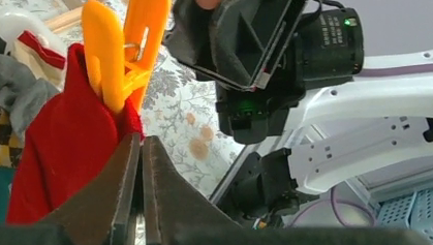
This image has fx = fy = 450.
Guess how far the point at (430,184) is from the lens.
It's roughly 95.9 centimeters from the lens.
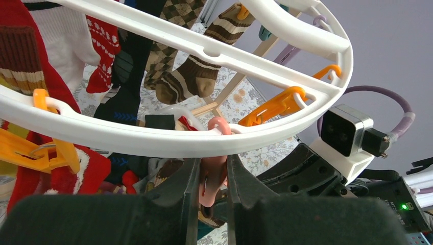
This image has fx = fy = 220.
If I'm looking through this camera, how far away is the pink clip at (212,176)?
Looks like 12.7 centimeters.
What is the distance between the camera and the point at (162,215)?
About 4.5 centimeters from the camera.
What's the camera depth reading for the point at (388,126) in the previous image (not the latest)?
57.6 centimeters, roughly.
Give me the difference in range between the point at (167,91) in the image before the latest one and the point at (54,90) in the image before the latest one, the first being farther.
Just about 28.9 centimeters.
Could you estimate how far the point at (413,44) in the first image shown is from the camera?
Roughly 83.2 centimeters.
